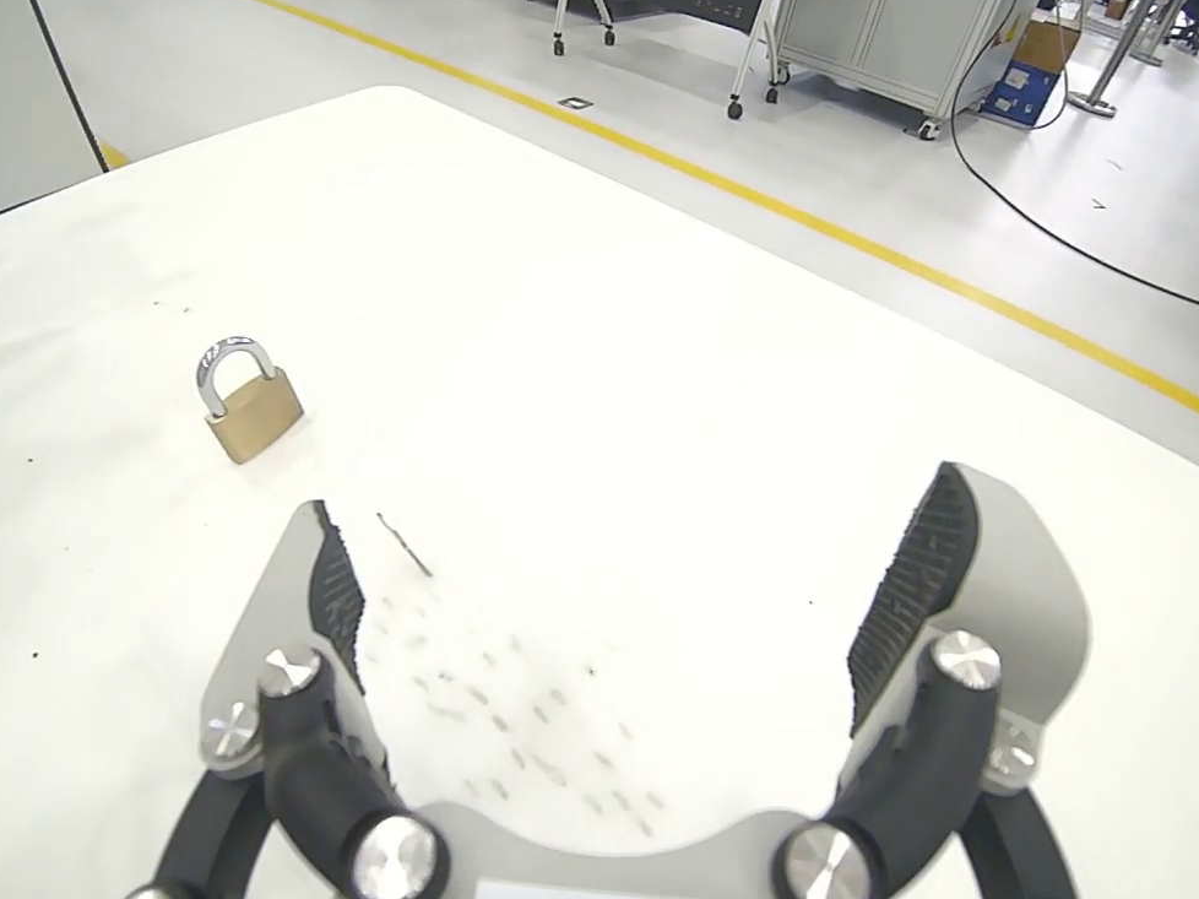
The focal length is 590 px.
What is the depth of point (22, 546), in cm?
26.6
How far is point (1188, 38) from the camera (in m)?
4.484
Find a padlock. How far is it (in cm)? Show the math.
Pixel: (253, 420)
Edge pixels: (210, 347), (274, 440)
Size in pixels = √((274 - 210)² + (440 - 347)²) = 113 px
Real size ≈ 5.9 cm
Distance from the camera = focal length × real size / size in pixels = 590 × 5.9 / 113 = 30.8 cm
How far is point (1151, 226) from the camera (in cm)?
224.3
